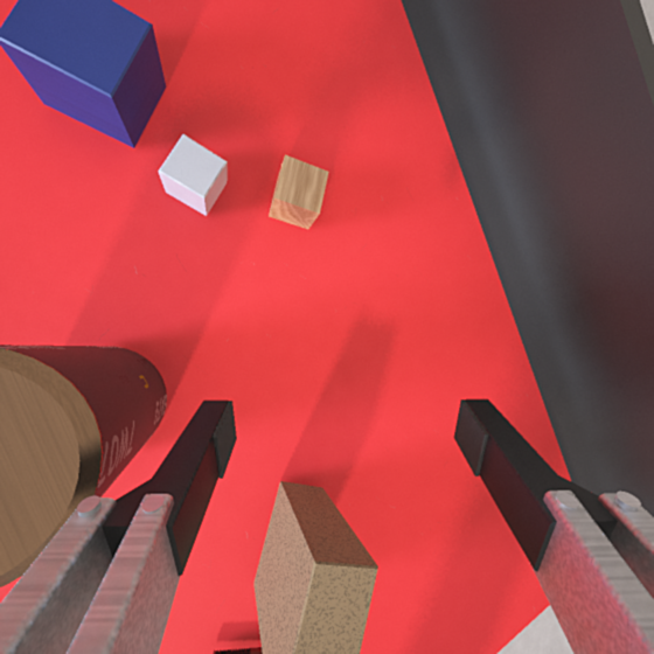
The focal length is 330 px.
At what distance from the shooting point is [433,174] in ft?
0.914

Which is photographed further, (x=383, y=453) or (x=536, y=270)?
(x=536, y=270)

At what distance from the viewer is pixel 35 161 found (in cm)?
19.3

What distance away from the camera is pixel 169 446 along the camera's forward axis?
205mm

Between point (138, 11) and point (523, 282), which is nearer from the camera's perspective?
point (138, 11)

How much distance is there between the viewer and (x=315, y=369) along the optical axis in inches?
9.32

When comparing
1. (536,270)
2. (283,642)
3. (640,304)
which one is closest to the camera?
(283,642)

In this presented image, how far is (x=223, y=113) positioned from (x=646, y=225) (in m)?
0.308

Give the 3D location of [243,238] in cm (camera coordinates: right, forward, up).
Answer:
(-5.8, 22.7, 6.1)

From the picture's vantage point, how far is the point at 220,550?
0.210m

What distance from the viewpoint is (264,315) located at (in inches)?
8.98

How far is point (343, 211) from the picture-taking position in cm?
25.1

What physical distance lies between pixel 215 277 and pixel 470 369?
0.713 feet

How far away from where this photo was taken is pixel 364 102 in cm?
26.3

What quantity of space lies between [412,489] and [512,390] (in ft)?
0.413

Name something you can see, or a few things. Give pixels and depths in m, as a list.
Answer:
- box (312, 577): 0.139 m
- cube (298, 193): 0.209 m
- block (194, 174): 0.193 m
- can (65, 436): 0.089 m

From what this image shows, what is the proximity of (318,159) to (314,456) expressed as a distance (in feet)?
0.722

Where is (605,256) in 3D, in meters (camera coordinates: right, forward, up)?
(0.221, 0.259, 0.056)
